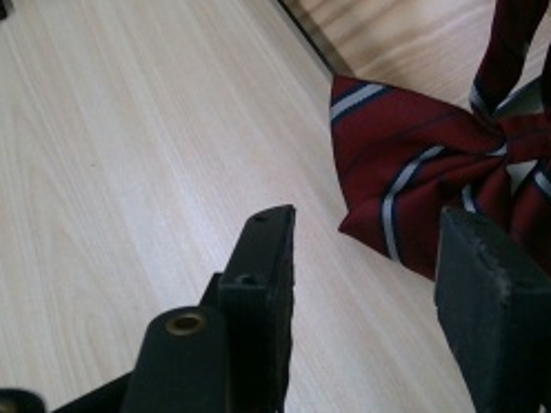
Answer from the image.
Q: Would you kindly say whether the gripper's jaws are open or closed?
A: The gripper's jaws are open.
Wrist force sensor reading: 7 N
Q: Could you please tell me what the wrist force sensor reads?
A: The wrist force sensor reads 7 N.
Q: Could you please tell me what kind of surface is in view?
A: A light wood-grain surface
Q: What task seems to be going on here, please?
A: Possibly picking up a bow tie
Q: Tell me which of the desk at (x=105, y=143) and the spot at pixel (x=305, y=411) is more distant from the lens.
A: The desk at (x=105, y=143)
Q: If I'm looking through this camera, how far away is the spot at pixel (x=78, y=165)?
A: 26.5 centimeters
